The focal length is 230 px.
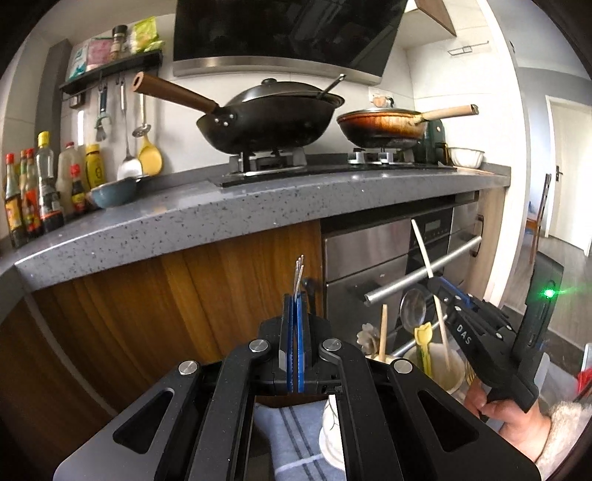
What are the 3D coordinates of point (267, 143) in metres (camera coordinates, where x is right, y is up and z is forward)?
(-0.061, 0.214, 0.448)

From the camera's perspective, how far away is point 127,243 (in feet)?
0.606

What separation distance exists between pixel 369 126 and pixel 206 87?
56.7cm

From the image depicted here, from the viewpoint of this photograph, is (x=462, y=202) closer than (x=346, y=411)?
No

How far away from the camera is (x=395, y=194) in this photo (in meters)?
0.317

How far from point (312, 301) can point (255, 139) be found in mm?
335

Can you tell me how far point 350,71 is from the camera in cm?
74.1

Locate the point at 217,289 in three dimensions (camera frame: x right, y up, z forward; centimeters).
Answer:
(-9.9, -5.6, 27.3)

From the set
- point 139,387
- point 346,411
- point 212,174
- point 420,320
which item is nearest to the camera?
point 346,411

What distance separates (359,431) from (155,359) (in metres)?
0.334

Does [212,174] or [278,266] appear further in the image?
[212,174]

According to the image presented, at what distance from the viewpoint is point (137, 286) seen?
0.224m

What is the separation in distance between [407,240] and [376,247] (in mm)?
87

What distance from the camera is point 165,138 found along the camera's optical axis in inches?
24.02

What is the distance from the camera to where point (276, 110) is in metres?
0.381

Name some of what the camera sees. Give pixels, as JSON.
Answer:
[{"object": "fork", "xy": [299, 274]}]

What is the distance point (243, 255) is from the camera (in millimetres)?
275

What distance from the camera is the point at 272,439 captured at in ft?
0.741
